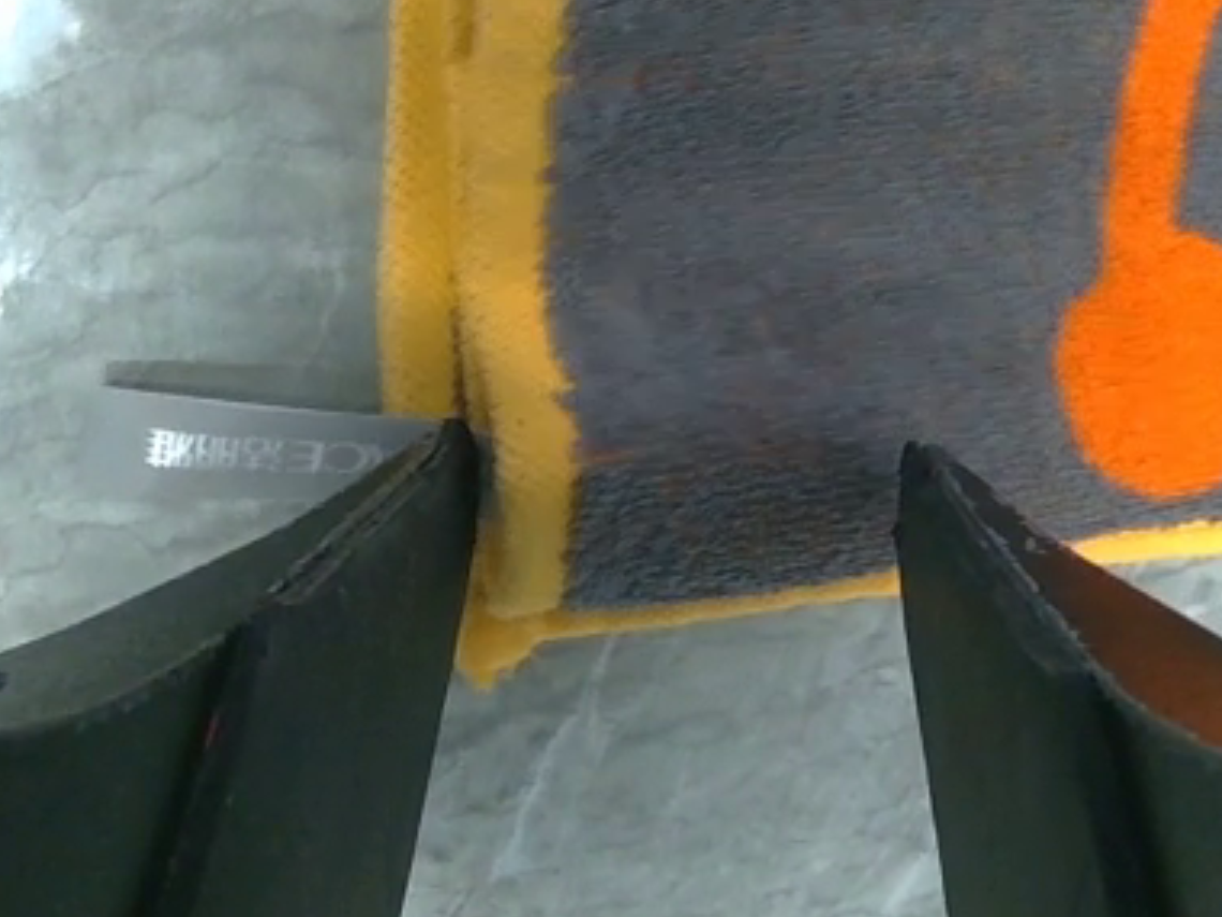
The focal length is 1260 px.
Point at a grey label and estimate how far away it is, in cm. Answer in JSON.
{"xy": [152, 445], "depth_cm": 14.5}
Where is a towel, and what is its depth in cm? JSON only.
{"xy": [1111, 33], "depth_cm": 15.3}
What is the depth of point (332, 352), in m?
0.149
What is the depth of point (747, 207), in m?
0.145
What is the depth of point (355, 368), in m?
0.151
